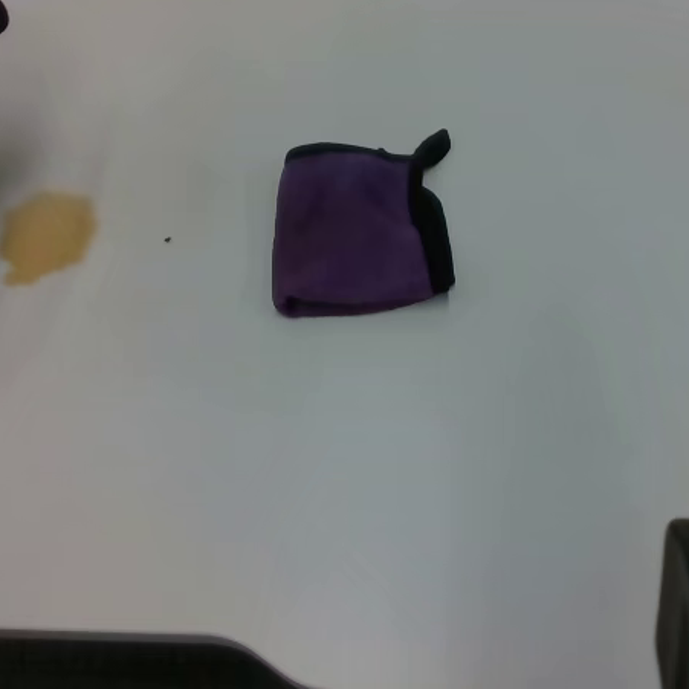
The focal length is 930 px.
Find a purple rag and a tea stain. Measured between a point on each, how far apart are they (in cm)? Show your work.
Purple rag: at (361, 231), depth ≈ 57.7 cm
Tea stain: at (49, 231), depth ≈ 59.6 cm
Gap in the image plane ≈ 19.9 cm
Depth gap = 59.6 - 57.7 = 1.9 cm
Straight-line distance = sqrt(gap in the image plane^2 + depth gap^2) = sqrt(19.9^2 + 1.9^2) = 20.0 cm
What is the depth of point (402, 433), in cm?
52.2
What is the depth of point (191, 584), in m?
0.475
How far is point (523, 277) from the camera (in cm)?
58.1
